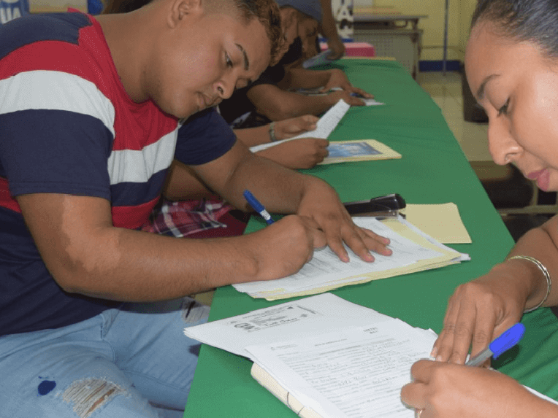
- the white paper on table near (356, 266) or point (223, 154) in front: white paper on table near (356, 266)
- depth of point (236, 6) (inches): 50.5
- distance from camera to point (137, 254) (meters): 1.138
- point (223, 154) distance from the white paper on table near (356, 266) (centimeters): 46.9
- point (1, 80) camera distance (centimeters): 112.5
